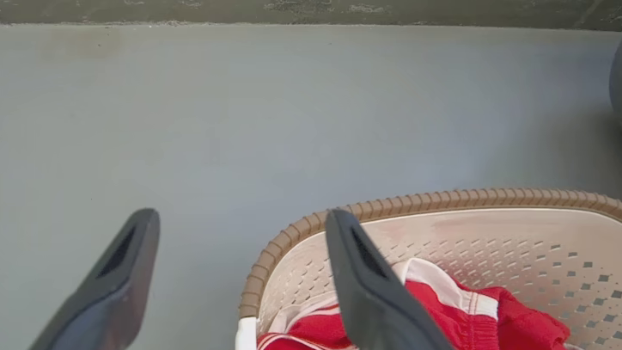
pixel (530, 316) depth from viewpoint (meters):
0.308
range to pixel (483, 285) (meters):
0.342
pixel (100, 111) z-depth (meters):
0.372
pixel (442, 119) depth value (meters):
0.476
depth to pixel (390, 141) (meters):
0.440
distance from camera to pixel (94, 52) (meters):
0.408
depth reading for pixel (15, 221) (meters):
0.296
